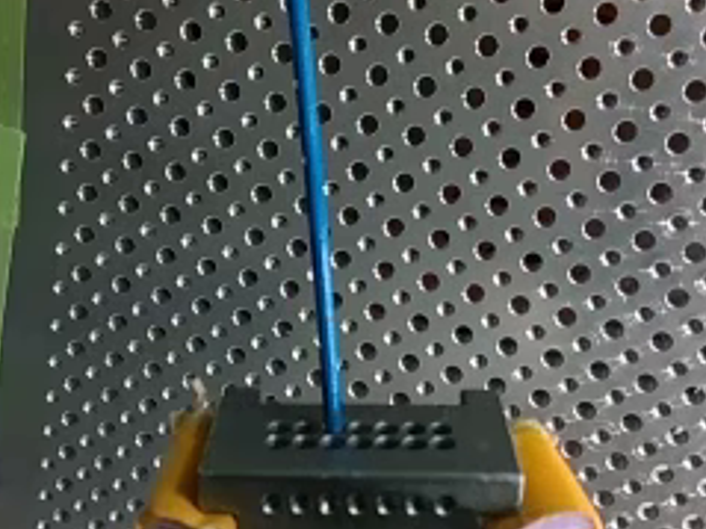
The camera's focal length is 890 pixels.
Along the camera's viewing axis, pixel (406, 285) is 38.9 cm out.
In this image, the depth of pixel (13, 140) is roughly 40.7 cm.
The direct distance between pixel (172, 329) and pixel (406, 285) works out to 11.5 cm.
